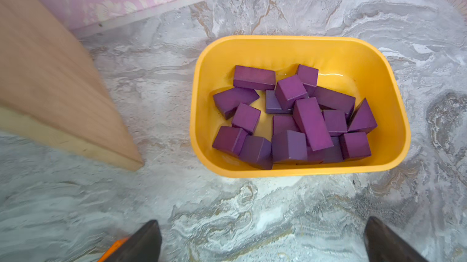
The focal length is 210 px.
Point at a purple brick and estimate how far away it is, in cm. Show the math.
Pixel: (307, 116)
Edge pixels: (301, 99), (320, 149)
Size in the image = √((320 - 301)² + (149 - 99)²) = 53 px
Actual size ≈ 6.3 cm
Distance from the camera = focal length × actual size / size in the image = 210 × 6.3 / 53 = 25.0 cm
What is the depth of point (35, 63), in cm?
15.6
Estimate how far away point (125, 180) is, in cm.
25.2
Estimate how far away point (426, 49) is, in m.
0.373
